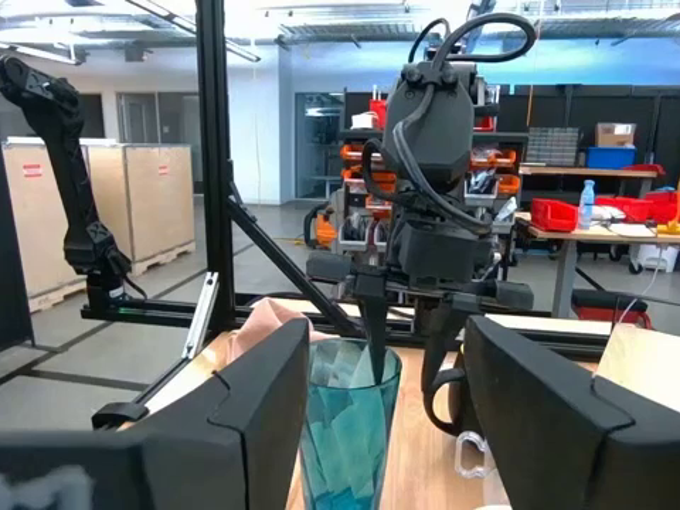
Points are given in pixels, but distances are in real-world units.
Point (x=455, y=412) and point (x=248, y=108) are 18 feet apart.
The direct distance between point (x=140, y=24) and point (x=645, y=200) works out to 16 feet.
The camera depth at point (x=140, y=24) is 16 feet.
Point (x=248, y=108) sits 18 feet from the camera.
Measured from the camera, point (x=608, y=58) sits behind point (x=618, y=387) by 14 feet.
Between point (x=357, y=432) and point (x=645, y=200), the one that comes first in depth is point (x=357, y=432).
